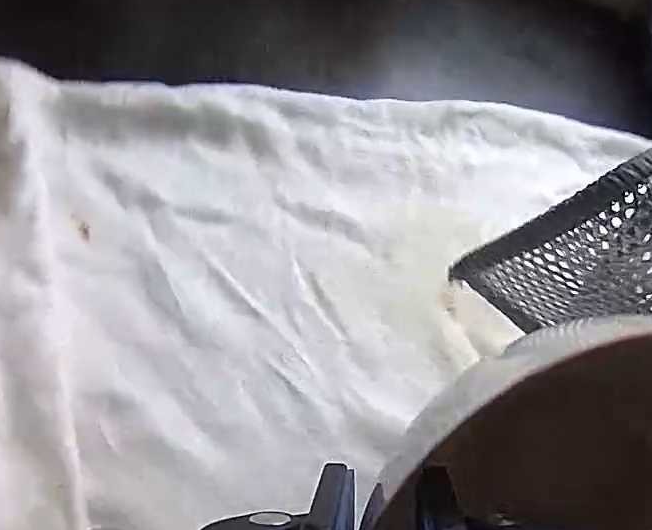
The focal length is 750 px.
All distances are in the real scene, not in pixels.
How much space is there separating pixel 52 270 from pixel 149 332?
1.28 inches

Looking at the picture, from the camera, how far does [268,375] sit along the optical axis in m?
0.21

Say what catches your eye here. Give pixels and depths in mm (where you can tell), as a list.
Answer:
- white cloth [149,297]: 211 mm
- bowl [629,447]: 145 mm
- mesh sheet [649,237]

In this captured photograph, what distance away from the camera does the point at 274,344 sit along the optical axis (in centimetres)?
21.3

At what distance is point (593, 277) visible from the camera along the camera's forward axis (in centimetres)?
17.2

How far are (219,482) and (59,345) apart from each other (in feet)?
0.18

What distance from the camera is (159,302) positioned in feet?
0.69

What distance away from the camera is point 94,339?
0.20 meters

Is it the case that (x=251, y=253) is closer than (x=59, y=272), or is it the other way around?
(x=59, y=272)

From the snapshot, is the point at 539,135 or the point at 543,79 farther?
the point at 543,79

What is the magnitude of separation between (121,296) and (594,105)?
0.26 meters

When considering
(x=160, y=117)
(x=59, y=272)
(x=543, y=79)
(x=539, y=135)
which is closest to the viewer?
(x=59, y=272)

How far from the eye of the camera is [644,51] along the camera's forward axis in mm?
384

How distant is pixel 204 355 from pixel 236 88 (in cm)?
11.0

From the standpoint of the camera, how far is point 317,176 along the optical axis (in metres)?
0.26

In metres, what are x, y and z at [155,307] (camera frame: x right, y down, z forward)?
(-0.048, 0.012, 0.208)

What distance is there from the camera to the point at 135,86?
25.5 cm

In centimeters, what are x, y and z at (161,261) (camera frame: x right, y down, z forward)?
(-4.9, -0.1, 22.0)
